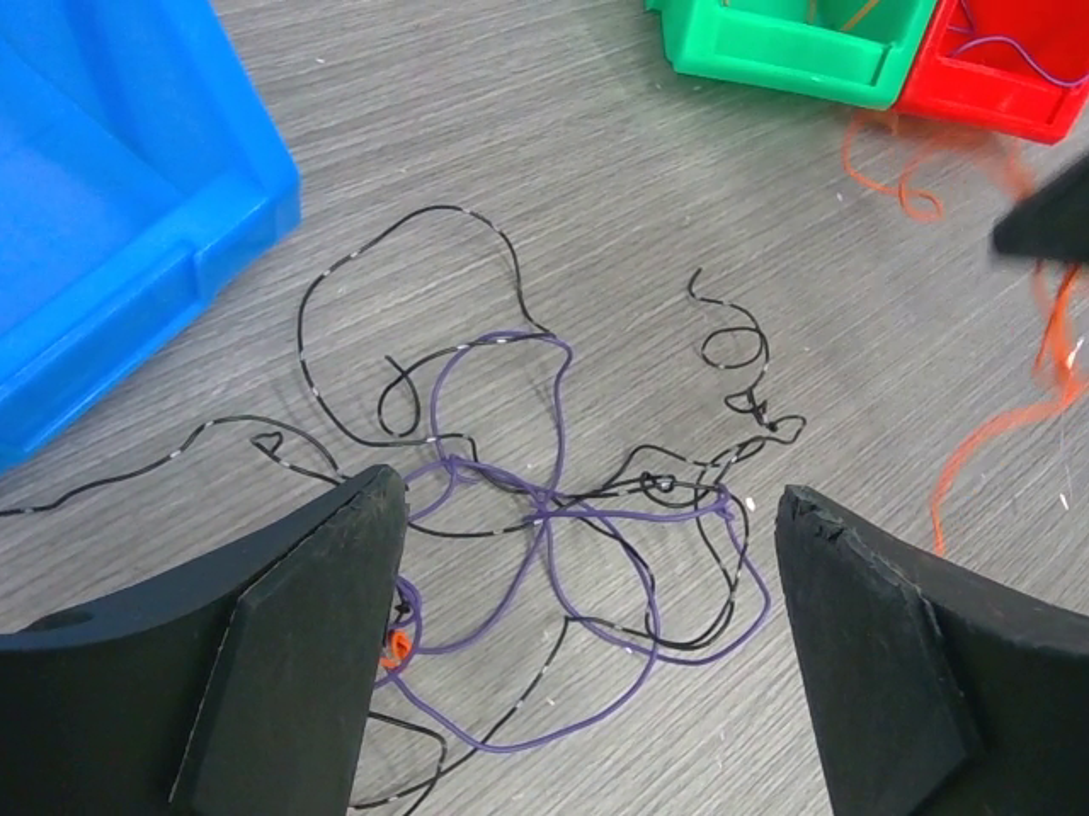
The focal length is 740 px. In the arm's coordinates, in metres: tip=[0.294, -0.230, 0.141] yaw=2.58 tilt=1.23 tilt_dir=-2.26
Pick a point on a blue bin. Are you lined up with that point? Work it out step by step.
Blue bin: at (92, 179)
Where the gripper would land if lowered vertically: (477, 571)
Gap right in the picture: about -0.142 m
Gap up in the picture: about 0.127 m
Picture right, in the arm's axes = (cos(yaw), sin(yaw)) = (cos(2.58), sin(2.58)) = (-0.846, 0.533)
Picture up, in the arm's axes = (-sin(yaw), cos(yaw)) = (-0.533, -0.846)
Move = gap right * picture right + gap up * picture up = -0.142 * (-0.846, 0.533) + 0.127 * (-0.533, -0.846) = (0.052, -0.183) m
Target = tip + move = (0.294, -0.230) + (0.052, -0.183) = (0.346, -0.413) m
Length of the move = sqrt(0.052^2 + (-0.183)^2) = 0.190 m
Lined up (within 0.02 m)? 0.190 >= 0.02, so no
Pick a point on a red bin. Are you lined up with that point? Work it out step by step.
Red bin: at (979, 85)
Where the gripper would land if lowered vertically: (477, 571)
Gap right in the picture: about 0.235 m
Gap up in the picture: about 0.246 m
Picture right, in the arm's axes = (cos(yaw), sin(yaw)) = (cos(2.58), sin(2.58)) = (-0.846, 0.533)
Picture up, in the arm's axes = (-sin(yaw), cos(yaw)) = (-0.533, -0.846)
Move = gap right * picture right + gap up * picture up = 0.235 * (-0.846, 0.533) + 0.246 * (-0.533, -0.846) = (-0.330, -0.083) m
Target = tip + move = (0.294, -0.230) + (-0.330, -0.083) = (-0.036, -0.313) m
Length of the move = sqrt((-0.330)^2 + (-0.083)^2) = 0.340 m
Lined up (within 0.02 m)? 0.340 >= 0.02, so no
